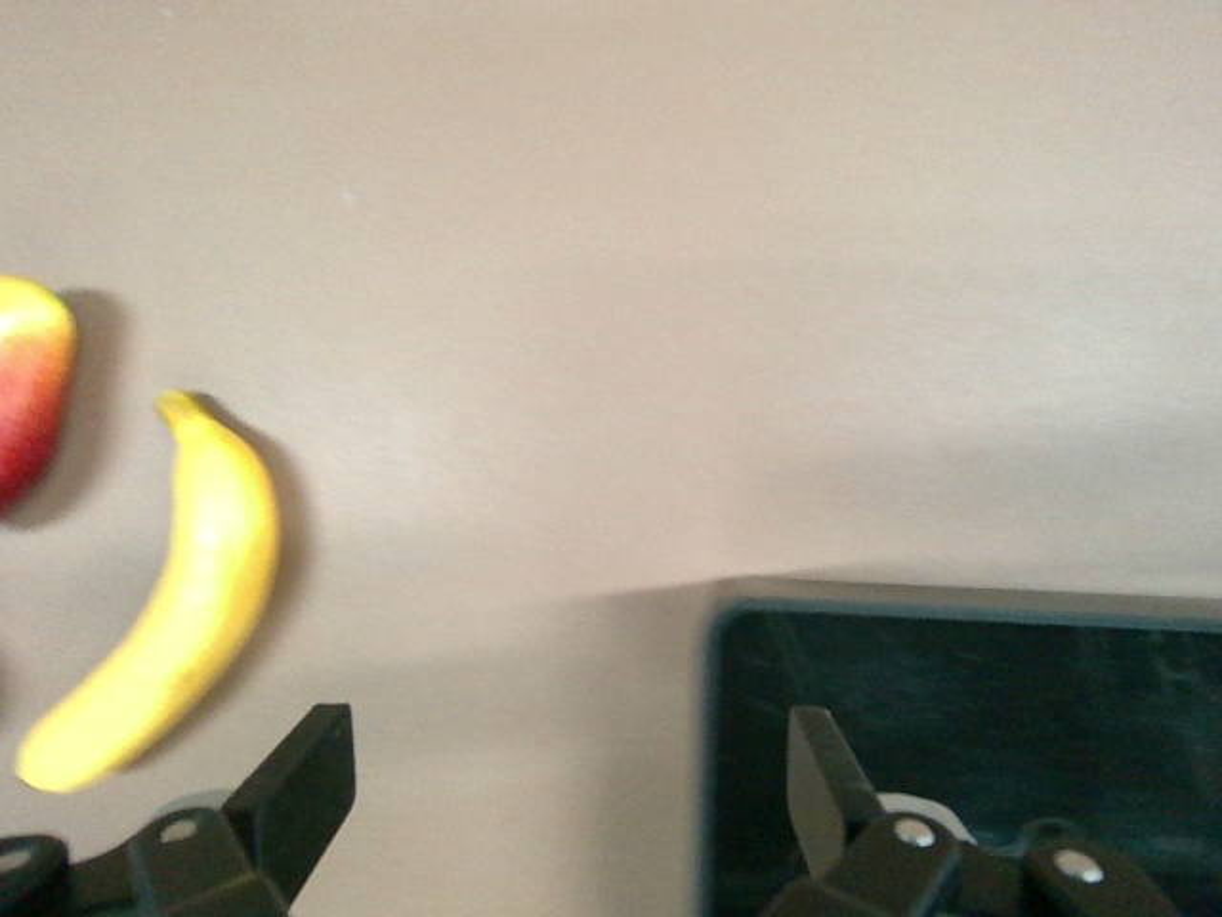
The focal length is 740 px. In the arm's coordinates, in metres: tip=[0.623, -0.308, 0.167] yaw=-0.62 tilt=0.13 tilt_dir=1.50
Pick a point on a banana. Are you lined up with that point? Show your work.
Banana: pixel (197, 621)
Where the gripper would land: (622, 613)
Error right in the picture ≈ -0.181 m
Error up in the picture ≈ 0.004 m
Picture right, in the arm's axes = (cos(yaw), sin(yaw)) = (cos(-0.62), sin(-0.62)) = (0.814, -0.581)
Picture up, in the arm's axes = (-sin(yaw), cos(yaw)) = (0.581, 0.814)
Move = error right * picture right + error up * picture up = -0.181 * (0.814, -0.581) + 0.004 * (0.581, 0.814) = (-0.145, 0.108) m
Target = tip + move = (0.623, -0.308) + (-0.145, 0.108) = (0.478, -0.200) m
Distance to move = sqrt((-0.145)^2 + 0.108^2) = 0.181 m
Lined up (within 0.02 m)? 0.181 >= 0.02, so no
